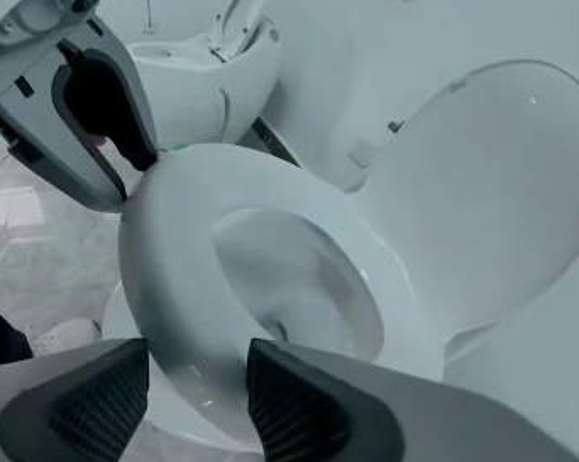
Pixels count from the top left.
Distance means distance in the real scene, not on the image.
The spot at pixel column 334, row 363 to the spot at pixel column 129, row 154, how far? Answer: Somewhere around 18.2 cm.
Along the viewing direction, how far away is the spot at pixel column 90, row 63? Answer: About 10.4 cm.
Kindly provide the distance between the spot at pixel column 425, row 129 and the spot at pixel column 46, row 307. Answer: Close to 94.5 cm.
